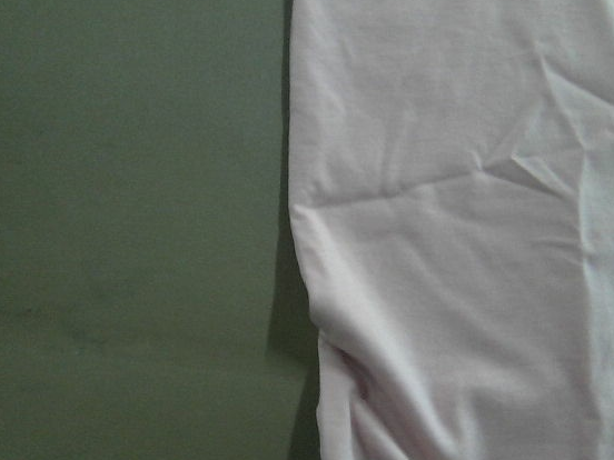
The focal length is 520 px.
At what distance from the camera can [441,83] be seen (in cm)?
18.6

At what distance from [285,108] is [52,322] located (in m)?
0.104

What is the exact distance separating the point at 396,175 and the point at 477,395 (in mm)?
79

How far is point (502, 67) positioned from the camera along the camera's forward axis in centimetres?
18.9

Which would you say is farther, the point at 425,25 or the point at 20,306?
the point at 425,25

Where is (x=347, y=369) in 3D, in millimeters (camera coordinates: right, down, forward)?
(13, 44, 163)

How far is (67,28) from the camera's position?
0.175m

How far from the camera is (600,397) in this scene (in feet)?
0.577

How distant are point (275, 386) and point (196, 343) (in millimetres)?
29

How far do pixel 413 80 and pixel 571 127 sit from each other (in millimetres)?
60

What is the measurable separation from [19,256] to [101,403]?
5.4cm

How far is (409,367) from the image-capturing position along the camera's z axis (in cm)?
16.9

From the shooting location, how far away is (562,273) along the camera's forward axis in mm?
181

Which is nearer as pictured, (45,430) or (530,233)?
(45,430)

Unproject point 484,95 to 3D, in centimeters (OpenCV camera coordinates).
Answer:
(6.3, -4.8, 18.7)

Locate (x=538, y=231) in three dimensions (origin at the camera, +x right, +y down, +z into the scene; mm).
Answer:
(81, 1, 182)

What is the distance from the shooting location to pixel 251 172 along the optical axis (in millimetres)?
175

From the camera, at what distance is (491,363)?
0.174 metres

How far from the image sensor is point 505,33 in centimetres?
19.1

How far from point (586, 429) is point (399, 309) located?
0.075m
